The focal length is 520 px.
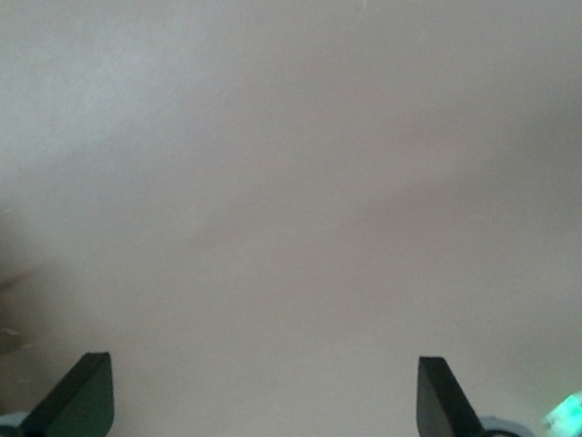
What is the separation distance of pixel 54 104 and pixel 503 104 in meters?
0.477

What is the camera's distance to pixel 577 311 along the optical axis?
1.982 feet

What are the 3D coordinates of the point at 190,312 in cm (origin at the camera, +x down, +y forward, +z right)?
(10.9, 61.8, -11.7)

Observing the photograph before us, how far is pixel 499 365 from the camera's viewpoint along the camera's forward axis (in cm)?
62.8

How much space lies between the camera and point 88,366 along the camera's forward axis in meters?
0.144

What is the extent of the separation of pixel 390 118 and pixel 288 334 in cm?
27.6

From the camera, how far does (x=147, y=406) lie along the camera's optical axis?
65.7 cm

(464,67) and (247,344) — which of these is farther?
(247,344)

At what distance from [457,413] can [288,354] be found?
526 millimetres

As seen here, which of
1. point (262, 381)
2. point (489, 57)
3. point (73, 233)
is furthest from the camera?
point (262, 381)

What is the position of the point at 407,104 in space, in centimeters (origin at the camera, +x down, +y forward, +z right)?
(-12.1, 53.9, 12.3)

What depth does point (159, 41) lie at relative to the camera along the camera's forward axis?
528mm

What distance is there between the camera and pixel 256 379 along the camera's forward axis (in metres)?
0.642

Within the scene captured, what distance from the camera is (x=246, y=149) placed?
55.9 cm

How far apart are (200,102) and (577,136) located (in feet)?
1.327

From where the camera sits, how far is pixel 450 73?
52.8cm

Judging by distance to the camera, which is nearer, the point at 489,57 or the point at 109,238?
the point at 489,57

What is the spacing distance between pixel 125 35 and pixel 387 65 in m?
0.273

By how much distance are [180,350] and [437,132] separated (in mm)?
389

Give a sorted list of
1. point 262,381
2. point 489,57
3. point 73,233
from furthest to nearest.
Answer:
1. point 262,381
2. point 73,233
3. point 489,57

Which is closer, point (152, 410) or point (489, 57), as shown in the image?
point (489, 57)

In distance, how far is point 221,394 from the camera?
650mm

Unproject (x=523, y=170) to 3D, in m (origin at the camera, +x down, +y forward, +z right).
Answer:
(-0.053, 0.556, 0.253)
